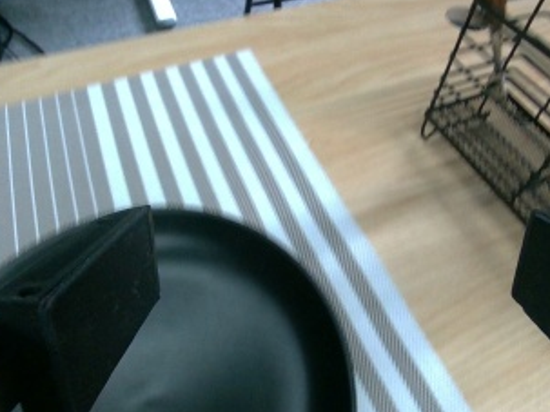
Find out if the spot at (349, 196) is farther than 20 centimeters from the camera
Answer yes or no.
Yes
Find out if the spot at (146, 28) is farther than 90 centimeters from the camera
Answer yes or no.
Yes
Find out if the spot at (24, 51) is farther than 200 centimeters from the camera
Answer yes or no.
No
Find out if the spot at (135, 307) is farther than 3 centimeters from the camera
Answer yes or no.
Yes
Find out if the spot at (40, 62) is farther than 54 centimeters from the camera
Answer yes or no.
No
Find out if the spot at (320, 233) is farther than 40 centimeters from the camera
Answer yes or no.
No
